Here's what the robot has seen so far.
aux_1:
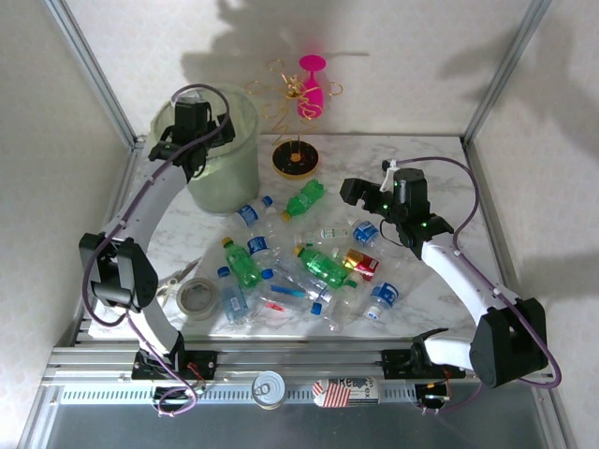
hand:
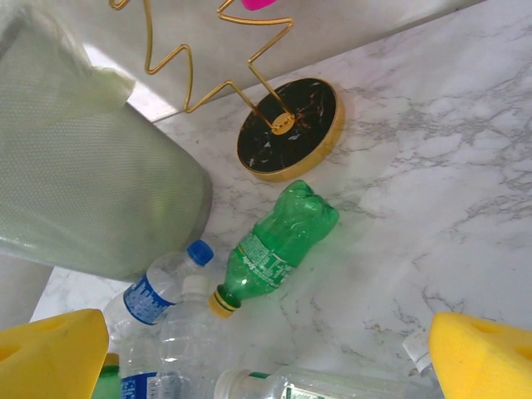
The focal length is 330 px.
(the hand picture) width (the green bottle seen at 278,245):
5.5 cm.
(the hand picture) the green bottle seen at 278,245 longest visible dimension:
14.2 cm.
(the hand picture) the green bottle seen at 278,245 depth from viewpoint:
30.8 cm.
